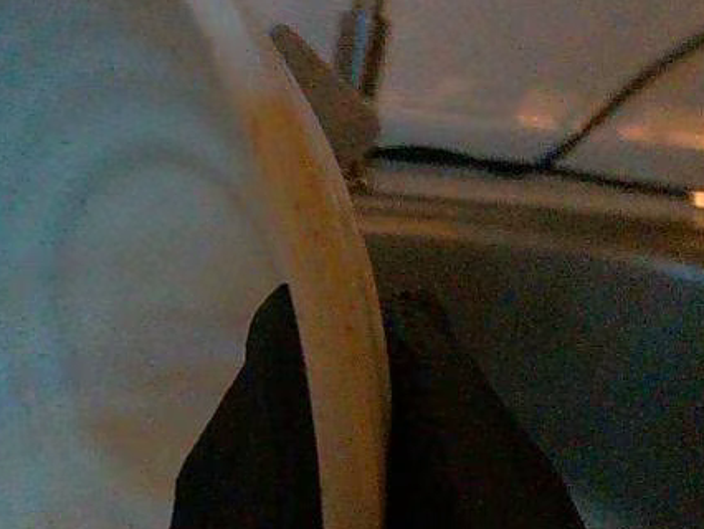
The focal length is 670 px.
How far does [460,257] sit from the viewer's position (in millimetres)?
360

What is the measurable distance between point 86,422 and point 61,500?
19 millimetres

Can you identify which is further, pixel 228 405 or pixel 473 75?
pixel 473 75

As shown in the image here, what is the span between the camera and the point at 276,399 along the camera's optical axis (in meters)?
0.069

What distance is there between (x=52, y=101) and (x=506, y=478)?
0.103m

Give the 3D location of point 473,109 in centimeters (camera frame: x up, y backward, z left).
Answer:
(9.9, -43.4, -7.7)

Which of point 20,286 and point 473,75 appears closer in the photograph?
point 20,286

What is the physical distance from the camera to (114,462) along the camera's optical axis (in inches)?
5.62

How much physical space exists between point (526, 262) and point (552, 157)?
4.64 inches

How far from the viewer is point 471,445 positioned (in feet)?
0.211

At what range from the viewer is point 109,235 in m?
0.130

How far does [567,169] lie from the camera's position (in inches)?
17.97

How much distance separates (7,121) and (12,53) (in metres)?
0.016

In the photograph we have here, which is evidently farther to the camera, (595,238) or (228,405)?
(595,238)

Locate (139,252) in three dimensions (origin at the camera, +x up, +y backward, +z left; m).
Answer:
(0.002, -0.127, 0.042)

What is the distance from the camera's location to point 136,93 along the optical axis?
0.357ft

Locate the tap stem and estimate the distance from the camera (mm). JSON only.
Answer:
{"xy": [366, 2], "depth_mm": 365}

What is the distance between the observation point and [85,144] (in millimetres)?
123
